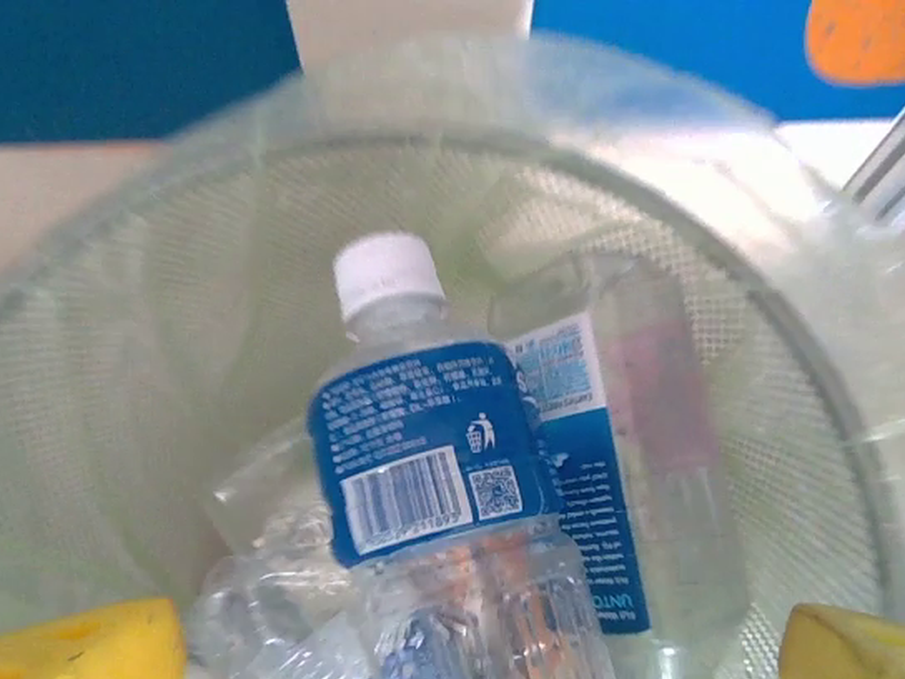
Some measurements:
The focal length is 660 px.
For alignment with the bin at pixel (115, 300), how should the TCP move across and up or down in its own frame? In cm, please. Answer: 11.2 cm left, then 1.0 cm up
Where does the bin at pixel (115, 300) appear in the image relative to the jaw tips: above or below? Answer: above
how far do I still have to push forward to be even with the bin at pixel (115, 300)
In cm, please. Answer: 12.0 cm
